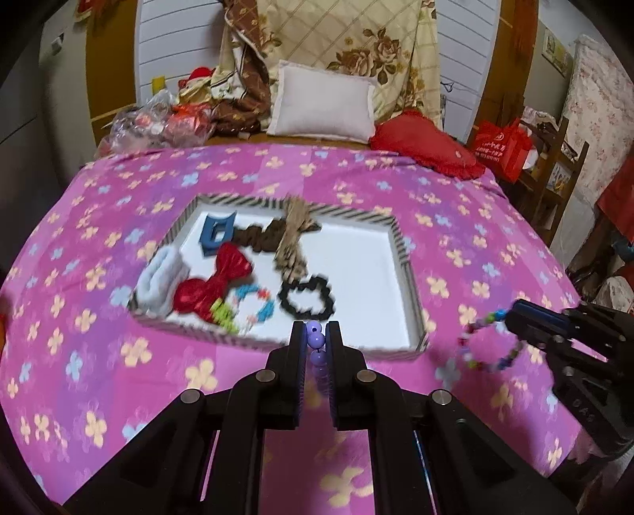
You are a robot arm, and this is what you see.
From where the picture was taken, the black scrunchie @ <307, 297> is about 0.294m away.
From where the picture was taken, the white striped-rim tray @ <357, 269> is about 0.334m away.
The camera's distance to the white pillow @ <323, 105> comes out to 0.772m.
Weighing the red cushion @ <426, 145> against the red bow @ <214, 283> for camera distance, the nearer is the red bow.
